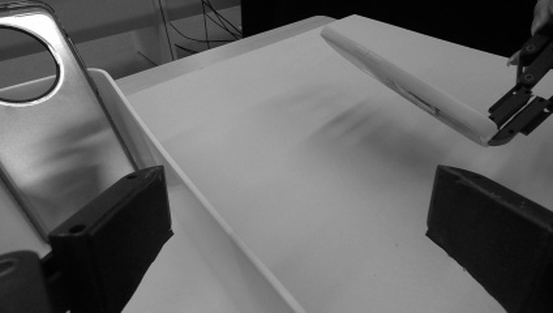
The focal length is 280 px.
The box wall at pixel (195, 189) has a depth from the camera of 13.8 centimetres.
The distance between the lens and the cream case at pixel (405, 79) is 22.1 centimetres.
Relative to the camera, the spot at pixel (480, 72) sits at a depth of 43.1 centimetres.
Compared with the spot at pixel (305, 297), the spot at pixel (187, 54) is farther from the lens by 173.7 centimetres.
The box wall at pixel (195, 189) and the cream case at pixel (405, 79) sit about 18.1 centimetres from each other.
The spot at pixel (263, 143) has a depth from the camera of 30.9 centimetres.
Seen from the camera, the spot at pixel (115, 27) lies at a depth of 141.4 centimetres.
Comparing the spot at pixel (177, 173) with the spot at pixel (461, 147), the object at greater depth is the spot at pixel (461, 147).
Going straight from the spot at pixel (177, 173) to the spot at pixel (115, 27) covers 161.7 centimetres.
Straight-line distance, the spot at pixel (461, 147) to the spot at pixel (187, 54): 193.9 centimetres.
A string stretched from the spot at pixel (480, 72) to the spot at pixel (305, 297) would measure 44.2 centimetres.
